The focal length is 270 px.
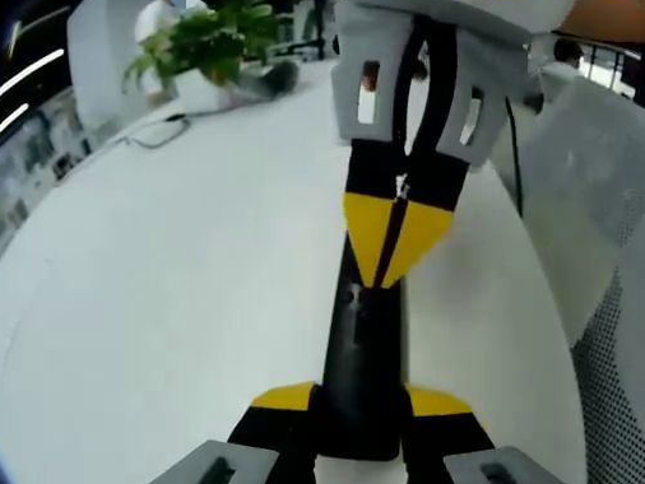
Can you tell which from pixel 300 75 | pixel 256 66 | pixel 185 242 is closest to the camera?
pixel 185 242

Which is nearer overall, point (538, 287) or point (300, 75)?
point (538, 287)

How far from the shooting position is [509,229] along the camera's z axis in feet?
0.605

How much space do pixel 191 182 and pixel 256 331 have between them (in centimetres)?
23.3

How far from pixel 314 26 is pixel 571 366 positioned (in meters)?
1.977

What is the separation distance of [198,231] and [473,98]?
0.756 ft

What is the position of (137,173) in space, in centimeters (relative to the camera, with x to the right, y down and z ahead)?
(-32.2, -11.6, 37.2)

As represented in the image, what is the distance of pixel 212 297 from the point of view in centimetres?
17.3

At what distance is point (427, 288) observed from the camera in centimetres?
15.7

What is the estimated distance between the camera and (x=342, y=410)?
0.106 metres

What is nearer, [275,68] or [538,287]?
[538,287]

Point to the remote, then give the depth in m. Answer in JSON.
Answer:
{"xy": [361, 355], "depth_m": 0.123}

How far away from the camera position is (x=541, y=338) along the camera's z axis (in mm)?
115

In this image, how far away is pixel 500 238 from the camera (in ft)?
0.589

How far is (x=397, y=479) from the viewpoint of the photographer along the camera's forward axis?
3.24 inches

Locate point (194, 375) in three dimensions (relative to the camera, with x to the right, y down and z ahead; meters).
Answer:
(-0.078, 0.076, 0.132)

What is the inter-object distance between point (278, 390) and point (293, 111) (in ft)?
1.587

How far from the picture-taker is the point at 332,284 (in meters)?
0.170
